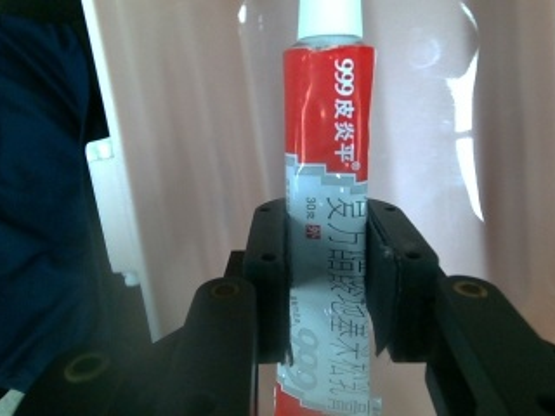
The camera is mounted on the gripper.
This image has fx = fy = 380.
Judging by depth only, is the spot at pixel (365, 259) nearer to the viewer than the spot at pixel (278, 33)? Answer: Yes.
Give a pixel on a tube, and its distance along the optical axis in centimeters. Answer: (326, 130), 8.9cm
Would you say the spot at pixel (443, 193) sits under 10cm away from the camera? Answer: No.
